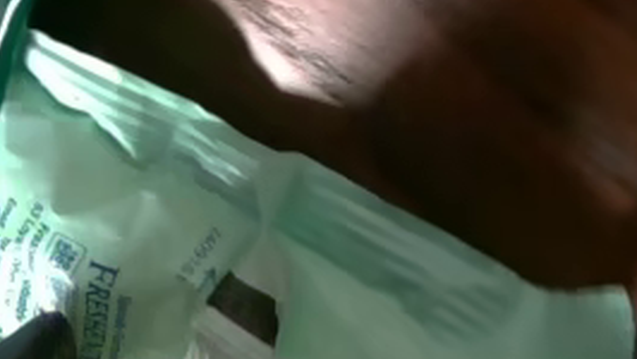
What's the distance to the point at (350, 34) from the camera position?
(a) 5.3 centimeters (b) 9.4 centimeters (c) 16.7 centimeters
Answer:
b
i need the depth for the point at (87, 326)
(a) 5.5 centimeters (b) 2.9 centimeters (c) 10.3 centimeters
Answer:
c
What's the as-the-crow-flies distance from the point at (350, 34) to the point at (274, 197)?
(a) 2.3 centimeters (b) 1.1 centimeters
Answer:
a
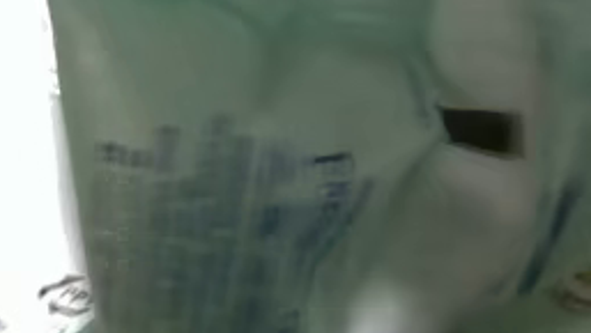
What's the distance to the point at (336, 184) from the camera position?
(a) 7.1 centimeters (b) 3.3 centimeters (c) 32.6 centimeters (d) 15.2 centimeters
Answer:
a
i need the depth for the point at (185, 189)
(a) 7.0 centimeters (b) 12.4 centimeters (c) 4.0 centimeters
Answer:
a
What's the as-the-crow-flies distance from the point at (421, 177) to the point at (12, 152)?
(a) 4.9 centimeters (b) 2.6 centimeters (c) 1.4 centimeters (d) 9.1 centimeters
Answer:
a
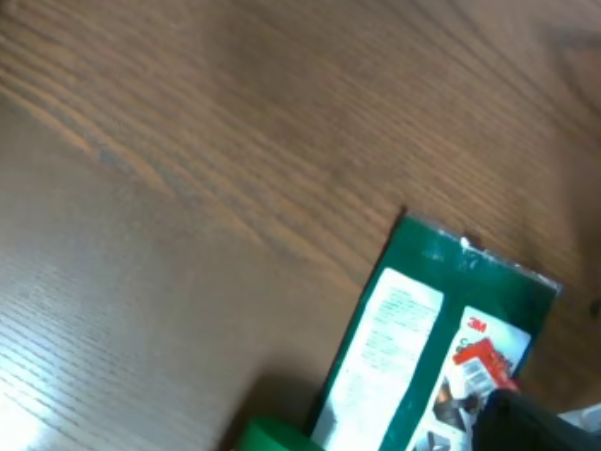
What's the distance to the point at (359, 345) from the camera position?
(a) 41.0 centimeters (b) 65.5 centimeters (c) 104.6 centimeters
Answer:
a
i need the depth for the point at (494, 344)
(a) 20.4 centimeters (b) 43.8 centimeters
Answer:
b
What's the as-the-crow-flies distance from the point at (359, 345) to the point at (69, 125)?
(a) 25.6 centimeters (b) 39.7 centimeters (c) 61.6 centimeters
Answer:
a
